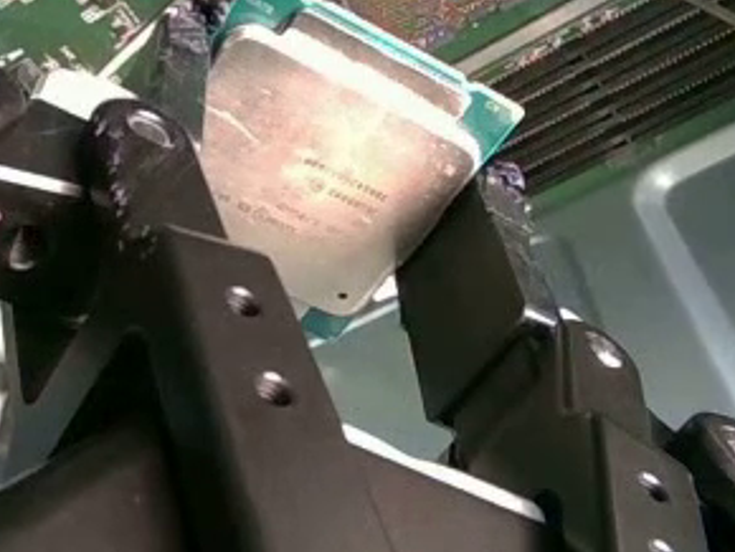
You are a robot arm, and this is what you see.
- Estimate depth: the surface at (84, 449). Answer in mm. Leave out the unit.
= 78
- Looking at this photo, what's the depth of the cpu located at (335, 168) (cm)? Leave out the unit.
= 14.5
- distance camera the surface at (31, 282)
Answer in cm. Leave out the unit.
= 11.4
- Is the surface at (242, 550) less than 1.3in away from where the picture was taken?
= Nope.
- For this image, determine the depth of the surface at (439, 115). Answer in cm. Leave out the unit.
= 14.6
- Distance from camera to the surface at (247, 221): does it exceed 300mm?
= Nope.
